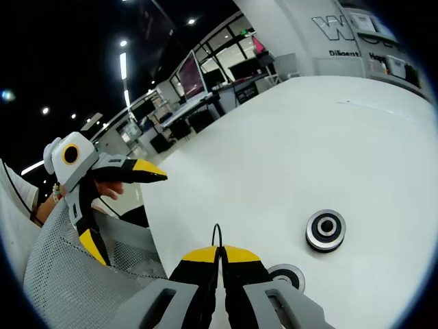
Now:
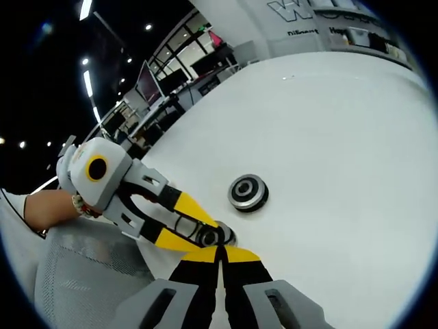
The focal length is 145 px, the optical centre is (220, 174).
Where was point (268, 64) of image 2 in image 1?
[315, 81]
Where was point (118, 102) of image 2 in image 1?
[150, 90]
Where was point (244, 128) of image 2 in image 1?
[309, 149]
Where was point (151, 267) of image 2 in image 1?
hidden
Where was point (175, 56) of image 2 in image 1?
[214, 55]
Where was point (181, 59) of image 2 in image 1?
[219, 59]
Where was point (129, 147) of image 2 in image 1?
[153, 136]
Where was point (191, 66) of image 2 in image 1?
[229, 68]
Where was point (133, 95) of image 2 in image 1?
[166, 86]
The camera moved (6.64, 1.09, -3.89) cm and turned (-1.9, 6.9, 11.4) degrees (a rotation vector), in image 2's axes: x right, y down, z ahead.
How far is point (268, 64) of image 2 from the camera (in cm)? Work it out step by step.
Same point in image 1: (315, 81)
Lens distortion: too large to triangulate
Depth ≈ 58.7 cm
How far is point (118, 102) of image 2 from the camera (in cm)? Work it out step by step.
Same point in image 1: (150, 90)
Lens distortion: too large to triangulate
Depth ≈ 357.5 cm
